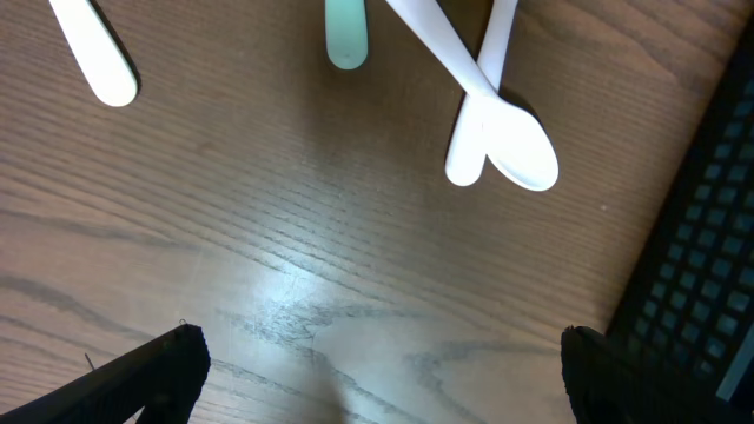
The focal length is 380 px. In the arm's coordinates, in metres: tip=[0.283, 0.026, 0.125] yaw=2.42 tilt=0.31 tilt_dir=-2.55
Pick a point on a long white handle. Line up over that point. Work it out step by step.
Long white handle: at (98, 54)
Where the gripper would land: (359, 233)
Error right in the image ≈ -0.138 m
Error up in the image ≈ 0.098 m
Image right, in the arm's axes = (cos(yaw), sin(yaw)) = (cos(2.42), sin(2.42)) = (-0.751, 0.661)
Image up, in the arm's axes = (-sin(yaw), cos(yaw)) = (-0.661, -0.751)
Move = error right × image right + error up × image up = -0.138 × (-0.751, 0.661) + 0.098 × (-0.661, -0.751) = (0.039, -0.165) m
Target = tip + move = (0.283, 0.026) + (0.039, -0.165) = (0.322, -0.139) m
Distance to move = √(0.039² + (-0.165)²) = 0.170 m
Lined up before the move (within 0.02 m)? 0.170 ≥ 0.02, so no
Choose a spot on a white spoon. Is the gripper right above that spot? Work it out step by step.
White spoon: at (516, 145)
Where the gripper would land: (359, 233)
Error right in the image ≈ 0.088 m
Error up in the image ≈ 0.052 m
Image right, in the arm's axes = (cos(yaw), sin(yaw)) = (cos(2.42), sin(2.42)) = (-0.751, 0.661)
Image up, in the arm's axes = (-sin(yaw), cos(yaw)) = (-0.661, -0.751)
Move = error right × image right + error up × image up = 0.088 × (-0.751, 0.661) + 0.052 × (-0.661, -0.751) = (-0.100, 0.019) m
Target = tip + move = (0.283, 0.026) + (-0.100, 0.019) = (0.183, 0.045) m
Distance to move = √((-0.100)² + 0.019²) = 0.102 m
Lined up (within 0.02 m)? 0.102 ≥ 0.02, so no
